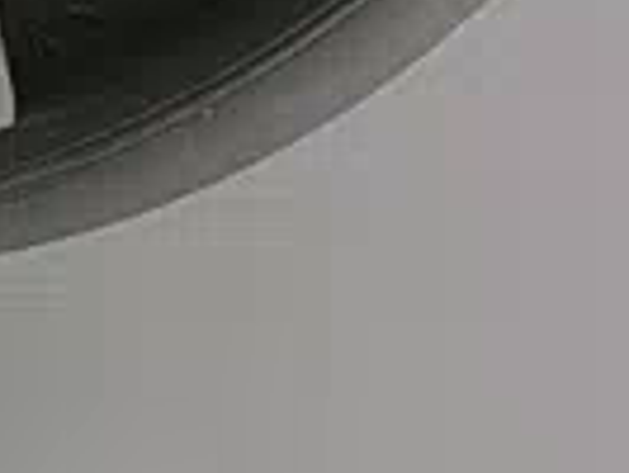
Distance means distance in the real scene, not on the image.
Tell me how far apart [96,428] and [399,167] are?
0.151 m

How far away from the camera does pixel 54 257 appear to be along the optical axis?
390 mm

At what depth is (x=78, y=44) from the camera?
145mm

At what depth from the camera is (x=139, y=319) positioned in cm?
38.9

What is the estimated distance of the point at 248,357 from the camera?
15.31 inches

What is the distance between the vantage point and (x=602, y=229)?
1.290 feet

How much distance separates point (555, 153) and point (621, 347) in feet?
0.257

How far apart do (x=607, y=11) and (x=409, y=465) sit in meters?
0.192

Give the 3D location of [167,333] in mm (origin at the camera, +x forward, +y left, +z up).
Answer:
(389, 56, -37)

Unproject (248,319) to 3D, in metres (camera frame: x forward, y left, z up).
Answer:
(0.390, 0.025, -0.031)

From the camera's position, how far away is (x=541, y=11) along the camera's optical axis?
39.9 centimetres

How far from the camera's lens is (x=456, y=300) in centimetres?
39.1

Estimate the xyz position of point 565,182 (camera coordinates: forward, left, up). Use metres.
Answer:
(0.394, -0.097, 0.021)

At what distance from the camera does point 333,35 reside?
11.6 cm

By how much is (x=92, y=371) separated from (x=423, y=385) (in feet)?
0.411

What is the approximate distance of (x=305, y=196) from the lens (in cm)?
39.3
